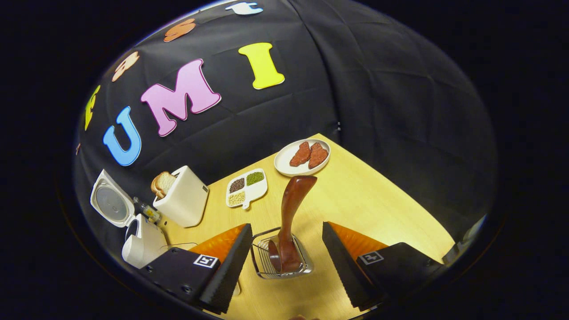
the surface at (298,106) depth (from camera)	68.4 centimetres
depth of the wooden table at (378,204)	24.4 centimetres
dist the brown wooden spoon at (291,213) to the surface at (313,269)	16.4 centimetres
true distance the wooden table at (378,204) to the surface at (211,199)	54.0 centimetres
